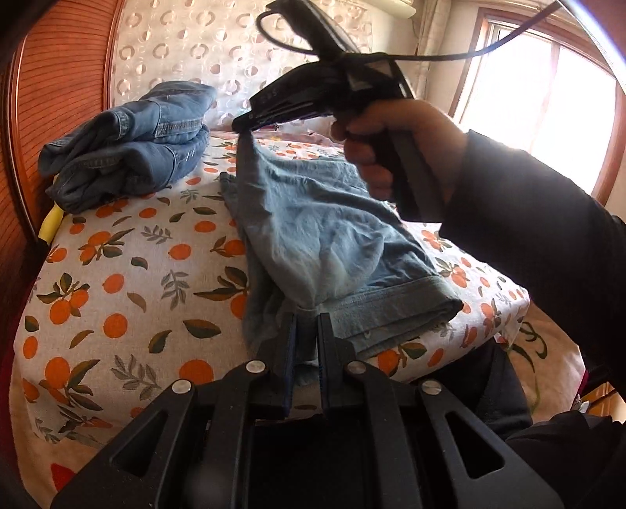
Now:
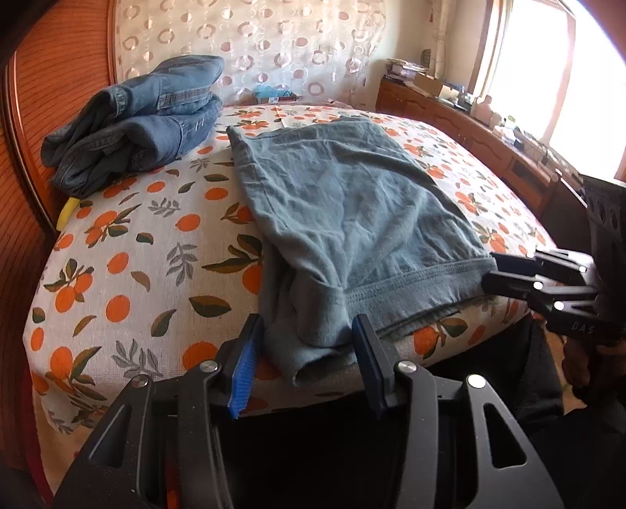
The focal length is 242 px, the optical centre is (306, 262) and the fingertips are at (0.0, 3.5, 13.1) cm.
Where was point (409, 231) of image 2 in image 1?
[376, 261]
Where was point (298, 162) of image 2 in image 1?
[279, 200]
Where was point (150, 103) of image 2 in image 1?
[148, 131]
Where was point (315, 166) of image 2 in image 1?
[294, 204]
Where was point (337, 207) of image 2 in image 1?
[314, 241]
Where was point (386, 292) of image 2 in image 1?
[350, 307]
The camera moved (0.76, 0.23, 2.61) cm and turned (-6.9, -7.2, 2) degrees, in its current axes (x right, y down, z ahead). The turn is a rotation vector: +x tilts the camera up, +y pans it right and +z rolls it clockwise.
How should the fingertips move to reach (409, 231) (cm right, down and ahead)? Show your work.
Same point in image 1: (376, 261)
Lens distortion: small
Corrected for the turn = (376, 261) rotated by (6.9, 7.2, -2) degrees = (411, 228)
Shift in y = 228 - 231 = -3 px, too small to triangulate
Estimated depth ≈ 17.7 cm
Right of the camera ≈ 8.0 cm
Down from the camera ≈ -2.4 cm
Offset = (right, down, depth) - fingertips = (8.0, -2.4, 17.7) - (0.0, 3.5, 13.1) = (8.0, -5.9, 4.6) cm
Between the fingers? no
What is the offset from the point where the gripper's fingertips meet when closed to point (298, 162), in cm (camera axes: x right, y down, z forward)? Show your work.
Same point in image 1: (279, 200)
Lens distortion: small
Corrected for the turn = (279, 200) rotated by (6.9, 7.2, -2) degrees = (306, 169)
Shift in x = 306 - 298 = 8 px, too small to triangulate
Estimated depth ≈ 22.5 cm
Right of the camera ≈ -0.9 cm
Down from the camera ≈ -9.9 cm
Offset = (right, down, depth) - fingertips = (-0.9, -9.9, 22.5) - (0.0, 3.5, 13.1) = (-0.9, -13.4, 9.4) cm
Between the fingers? no
